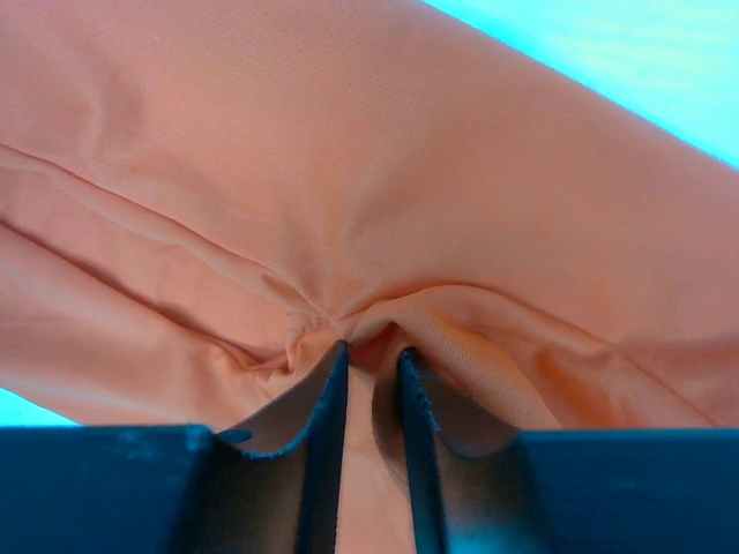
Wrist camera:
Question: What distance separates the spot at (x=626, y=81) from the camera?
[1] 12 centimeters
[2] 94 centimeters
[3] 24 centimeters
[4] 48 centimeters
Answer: 1

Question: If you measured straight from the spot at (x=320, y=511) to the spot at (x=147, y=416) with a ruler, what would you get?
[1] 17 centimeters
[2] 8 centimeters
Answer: 1

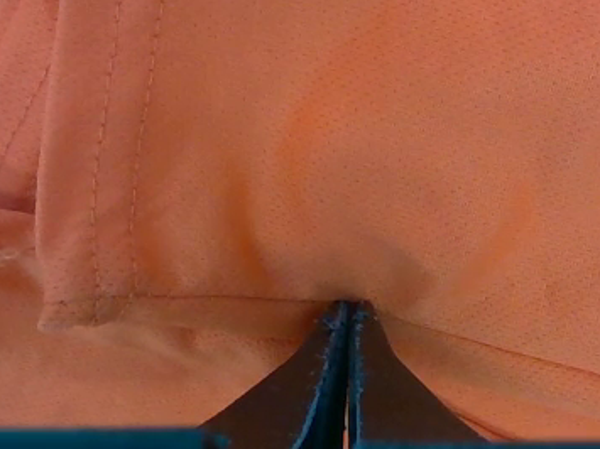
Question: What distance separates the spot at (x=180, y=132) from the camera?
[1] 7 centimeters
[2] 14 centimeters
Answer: 2

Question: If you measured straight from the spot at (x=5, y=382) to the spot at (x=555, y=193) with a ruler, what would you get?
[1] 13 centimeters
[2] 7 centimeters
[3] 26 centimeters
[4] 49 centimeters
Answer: 1

